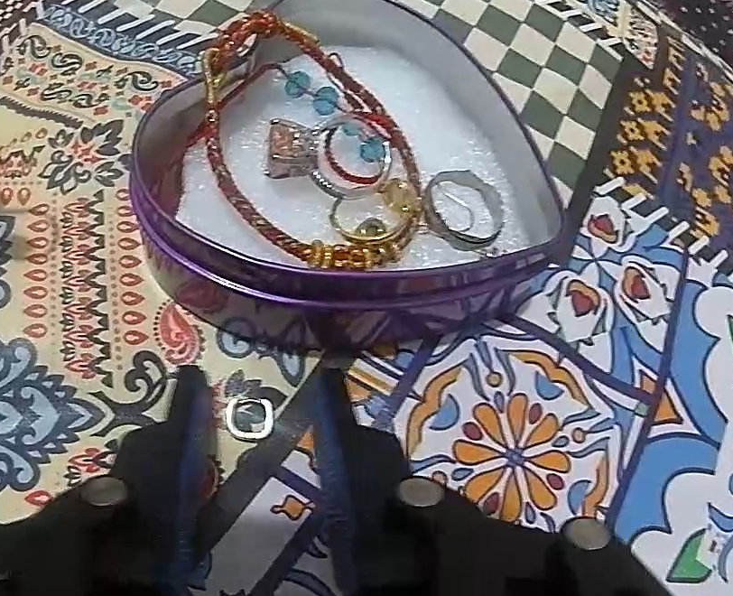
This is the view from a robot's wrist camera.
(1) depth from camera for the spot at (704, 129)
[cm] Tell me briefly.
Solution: Looks like 20.2 cm.
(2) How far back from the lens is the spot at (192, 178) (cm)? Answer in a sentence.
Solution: The camera is 11.5 cm from the spot at (192, 178).
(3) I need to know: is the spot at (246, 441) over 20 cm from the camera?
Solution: No
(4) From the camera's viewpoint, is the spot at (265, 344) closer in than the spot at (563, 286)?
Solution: Yes
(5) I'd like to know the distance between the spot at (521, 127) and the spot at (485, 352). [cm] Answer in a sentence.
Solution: They're about 5.8 cm apart.
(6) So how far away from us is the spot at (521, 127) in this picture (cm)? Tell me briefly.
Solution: 13.7 cm, roughly.
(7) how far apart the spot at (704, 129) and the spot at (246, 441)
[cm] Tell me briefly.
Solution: About 21.8 cm.
